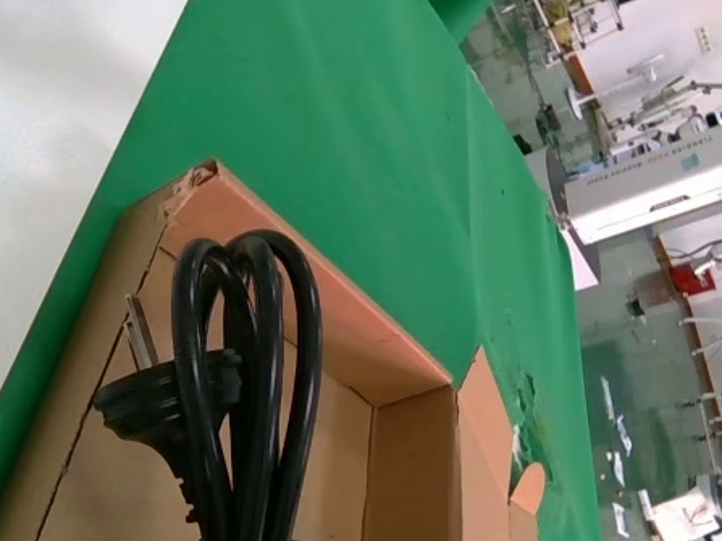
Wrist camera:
ok so the spot at pixel (640, 306) and the spot at pixel (277, 150), which one is further away from the camera in this shot
Tell me briefly.

The spot at pixel (640, 306) is further away.

how far the spot at pixel (364, 94) from the spot at pixel (115, 21)
Tell me briefly.

That's roughly 0.7 feet.

Identify whichever of the spot at pixel (645, 192) and the spot at pixel (364, 94) lies farther from the camera. Tell me briefly.

The spot at pixel (645, 192) is more distant.

Estimate the real-world distance between the spot at pixel (633, 272) and the spot at pixel (645, 192). Tell me briefly.

My estimate is 8.5 feet.

